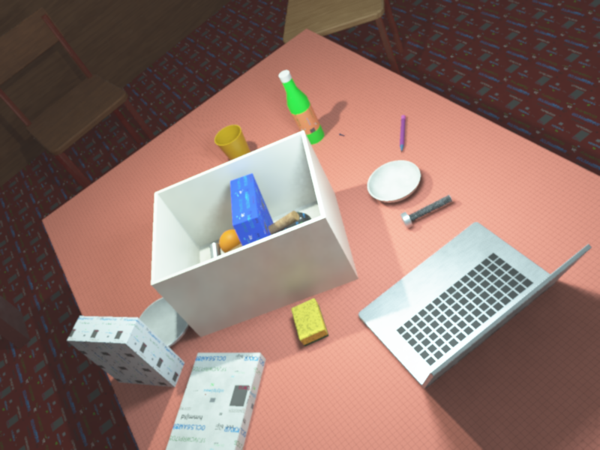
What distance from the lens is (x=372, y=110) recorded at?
1.768m

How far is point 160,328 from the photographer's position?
152.4 centimetres

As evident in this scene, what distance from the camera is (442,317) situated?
1236 millimetres

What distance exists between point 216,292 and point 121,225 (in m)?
0.639

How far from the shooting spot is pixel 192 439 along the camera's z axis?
4.121 ft

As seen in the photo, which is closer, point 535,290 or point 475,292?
point 535,290

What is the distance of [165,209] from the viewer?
153.1cm

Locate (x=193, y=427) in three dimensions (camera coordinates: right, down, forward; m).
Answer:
(-0.219, 0.418, 1.272)

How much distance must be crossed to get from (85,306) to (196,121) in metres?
0.739

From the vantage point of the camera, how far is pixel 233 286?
1354 millimetres

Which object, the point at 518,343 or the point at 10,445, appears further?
the point at 10,445

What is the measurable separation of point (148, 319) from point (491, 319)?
0.824m

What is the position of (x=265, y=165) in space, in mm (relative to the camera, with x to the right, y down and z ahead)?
(-83, -145, 1506)

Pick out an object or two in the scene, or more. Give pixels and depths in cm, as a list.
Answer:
- box [127, 350]: 128.9 cm
- sponge [309, 322]: 133.0 cm
- laptop [457, 301]: 125.0 cm
- bottle [301, 109]: 168.2 cm

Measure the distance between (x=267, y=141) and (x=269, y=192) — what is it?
342 mm

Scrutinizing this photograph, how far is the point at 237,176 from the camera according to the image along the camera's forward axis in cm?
151.8

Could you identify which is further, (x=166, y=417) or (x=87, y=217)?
(x=87, y=217)

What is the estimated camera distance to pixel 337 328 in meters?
1.331
